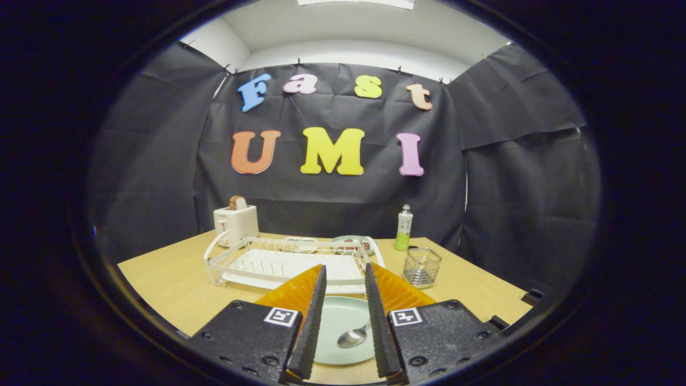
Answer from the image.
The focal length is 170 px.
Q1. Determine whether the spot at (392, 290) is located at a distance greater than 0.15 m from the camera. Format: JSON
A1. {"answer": false}

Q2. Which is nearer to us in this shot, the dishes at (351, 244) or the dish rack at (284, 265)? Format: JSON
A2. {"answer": "dish rack"}

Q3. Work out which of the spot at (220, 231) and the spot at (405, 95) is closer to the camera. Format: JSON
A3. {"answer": "spot at (220, 231)"}

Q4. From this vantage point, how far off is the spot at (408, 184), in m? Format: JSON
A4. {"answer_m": 0.954}

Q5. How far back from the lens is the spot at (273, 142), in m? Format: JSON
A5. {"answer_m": 0.870}

